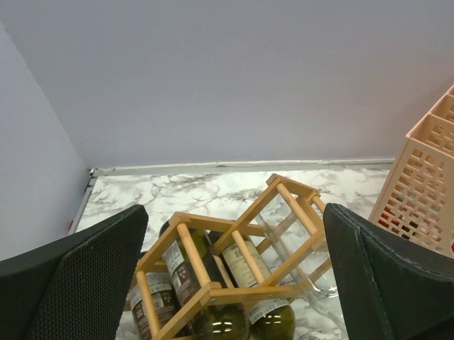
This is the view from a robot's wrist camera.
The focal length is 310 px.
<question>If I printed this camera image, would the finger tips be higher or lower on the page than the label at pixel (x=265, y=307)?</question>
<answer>Higher.</answer>
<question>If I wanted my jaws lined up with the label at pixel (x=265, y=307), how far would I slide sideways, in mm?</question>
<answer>Right 30 mm.</answer>
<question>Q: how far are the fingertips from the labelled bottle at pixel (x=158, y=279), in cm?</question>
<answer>38.3 cm.</answer>
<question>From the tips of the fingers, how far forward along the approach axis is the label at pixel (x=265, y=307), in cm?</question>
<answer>5.8 cm.</answer>
